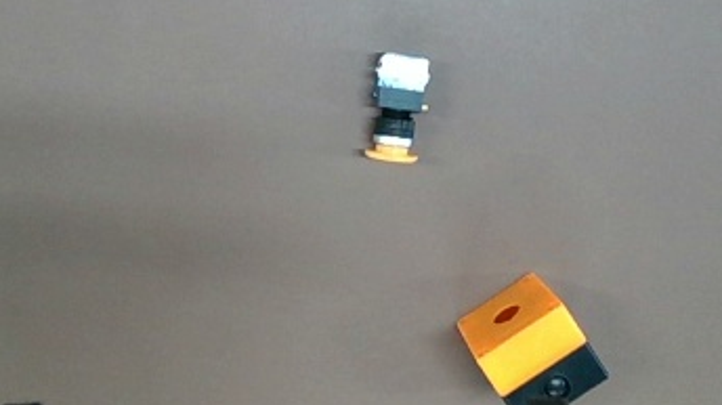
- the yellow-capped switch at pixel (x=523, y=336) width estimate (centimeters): 7
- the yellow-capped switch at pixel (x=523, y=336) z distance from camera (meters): 0.55
